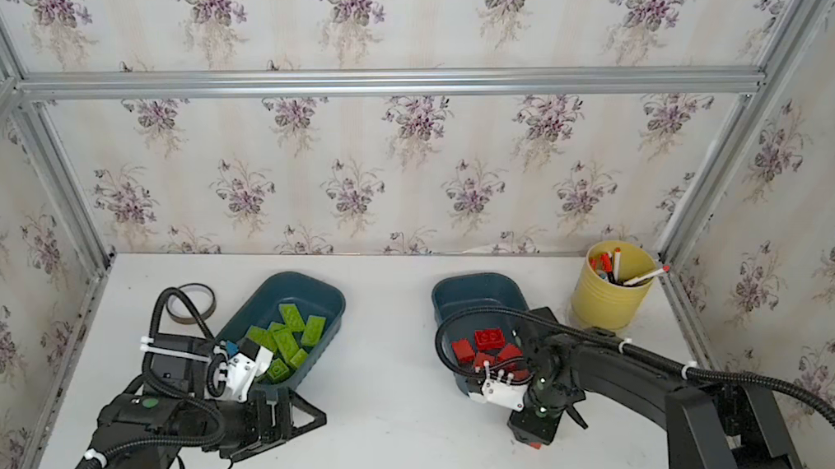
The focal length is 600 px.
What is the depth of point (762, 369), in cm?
104.1
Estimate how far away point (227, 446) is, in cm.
71.9
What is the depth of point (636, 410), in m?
0.62
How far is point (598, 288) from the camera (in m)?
1.01
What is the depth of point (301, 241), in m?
1.25
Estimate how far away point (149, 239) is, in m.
1.24
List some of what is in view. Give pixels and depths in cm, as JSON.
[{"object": "green lego brick", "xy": [290, 313], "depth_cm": 112.2}, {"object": "green lego brick upright", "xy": [310, 333], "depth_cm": 109.5}]
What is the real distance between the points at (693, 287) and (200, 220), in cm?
101.5
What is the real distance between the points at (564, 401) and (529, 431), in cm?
8.0
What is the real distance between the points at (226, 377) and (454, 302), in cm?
53.6
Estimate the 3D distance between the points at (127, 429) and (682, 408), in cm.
50.5
